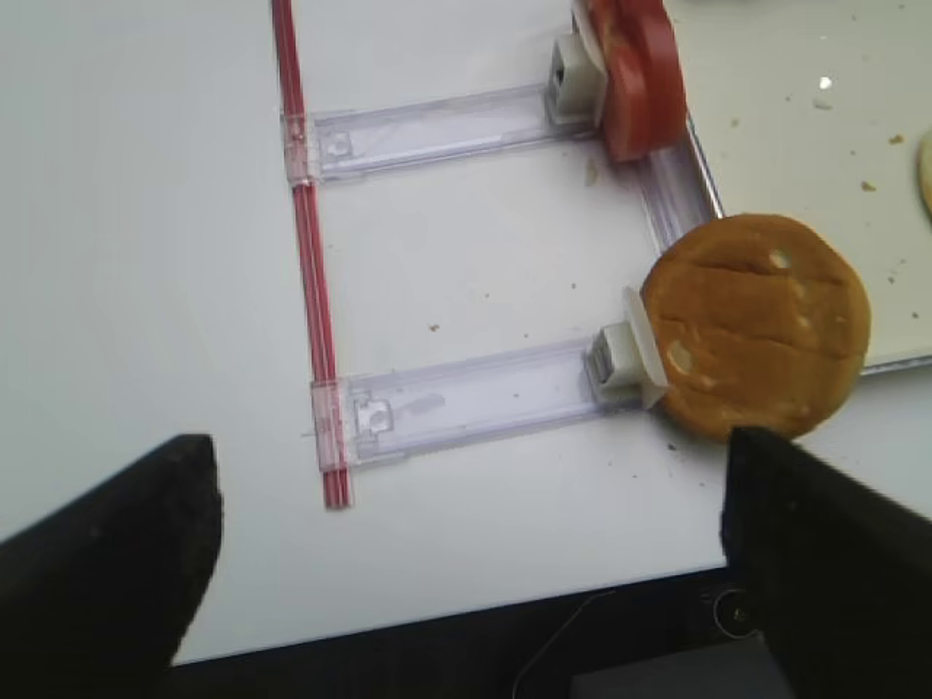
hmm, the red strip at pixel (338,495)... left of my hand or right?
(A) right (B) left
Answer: (B) left
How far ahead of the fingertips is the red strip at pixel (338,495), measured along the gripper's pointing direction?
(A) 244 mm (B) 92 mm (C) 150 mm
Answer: (C) 150 mm
